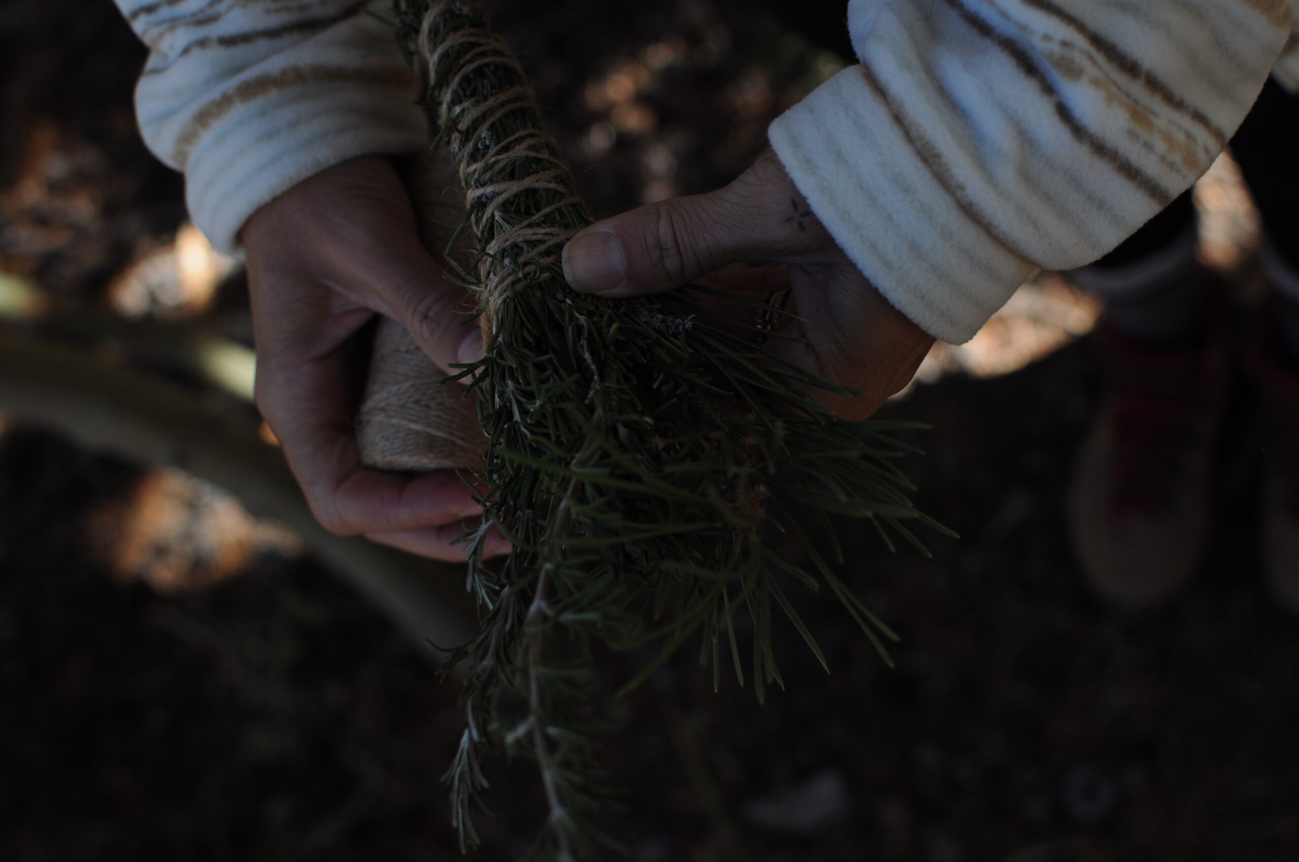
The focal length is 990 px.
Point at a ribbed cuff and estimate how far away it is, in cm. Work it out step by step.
Position in the image: (894, 209)
Opposite edges: (803, 100), (985, 321)
Size in the image = √((985 - 803)² + (321 - 100)²) = 286 px
True size ≈ 9.1 cm
Depth = focal length · true size / size in the image = 990 · 9.1 / 286 = 31.5 cm
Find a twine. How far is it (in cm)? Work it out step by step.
Position in the image: (408, 373)
Opposite edges: (413, 471), (432, 154)
Size in the image = √((432 - 413)² + (471 - 154)²) = 318 px
True size ≈ 12.5 cm
Depth = focal length · true size / size in the image = 990 · 12.5 / 318 = 38.9 cm
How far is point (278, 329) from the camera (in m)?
0.410
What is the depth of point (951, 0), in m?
0.313
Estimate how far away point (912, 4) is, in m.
0.313
